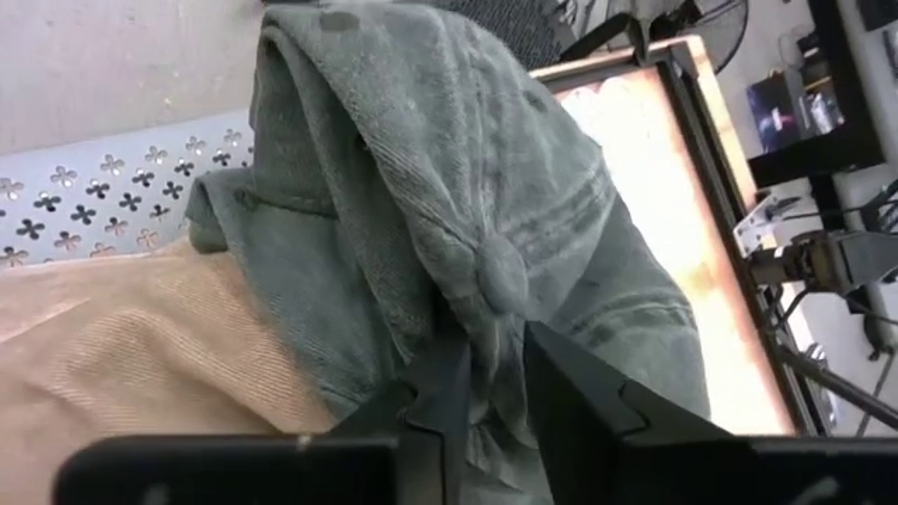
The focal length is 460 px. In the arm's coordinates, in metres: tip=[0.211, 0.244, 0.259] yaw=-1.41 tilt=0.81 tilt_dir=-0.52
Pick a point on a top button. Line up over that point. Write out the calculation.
Top button: pixel (500, 274)
Spot straight below the gripper: (494, 336)
Error right in the image ≈ -0.004 m
Error up in the image ≈ 0.014 m
Image right, in the arm's axes = (cos(yaw), sin(yaw)) = (cos(-1.41), sin(-1.41)) = (0.160, -0.987)
Image up, in the arm's axes = (-sin(yaw), cos(yaw)) = (0.987, 0.160)
Move = error right * image right + error up * image up = -0.004 * (0.160, -0.987) + 0.014 * (0.987, 0.160) = (0.013, 0.006) m
Goal = tip + move = (0.211, 0.244) + (0.013, 0.006) = (0.224, 0.250) m
Length of the move = sqrt(0.013^2 + 0.006^2) = 0.014 m
Lined up before the move (within 0.02 m)? 0.014 < 0.02, so yes
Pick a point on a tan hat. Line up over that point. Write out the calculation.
Tan hat: pixel (126, 349)
Spot straight below the gripper: (494, 336)
Error right in the image ≈ -0.075 m
Error up in the image ≈ -0.002 m
Image right, in the arm's axes = (cos(yaw), sin(yaw)) = (cos(-1.41), sin(-1.41)) = (0.160, -0.987)
Image up, in the arm's axes = (-sin(yaw), cos(yaw)) = (0.987, 0.160)
Move = error right * image right + error up * image up = -0.075 * (0.160, -0.987) + (-0.002) * (0.987, 0.160) = (-0.014, 0.074) m
Goal = tip + move = (0.211, 0.244) + (-0.014, 0.074) = (0.197, 0.318) m
Length of the move = sqrt((-0.014)^2 + 0.074^2) = 0.075 m
Lined up before the move (within 0.02 m)? 0.075 >= 0.02, so no
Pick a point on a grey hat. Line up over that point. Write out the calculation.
Grey hat: pixel (463, 183)
Spot straight below the gripper: (494, 336)
Error right in the image ≈ -0.013 m
Error up in the image ≈ 0.034 m
Image right, in the arm's axes = (cos(yaw), sin(yaw)) = (cos(-1.41), sin(-1.41)) = (0.160, -0.987)
Image up, in the arm's axes = (-sin(yaw), cos(yaw)) = (0.987, 0.160)
Move = error right * image right + error up * image up = -0.013 * (0.160, -0.987) + 0.034 * (0.987, 0.160) = (0.031, 0.018) m
Goal = tip + move = (0.211, 0.244) + (0.031, 0.018) = (0.242, 0.262) m
Length of the move = sqrt(0.031^2 + 0.018^2) = 0.036 m
Lined up before the move (within 0.02 m)? 0.036 >= 0.02, so no
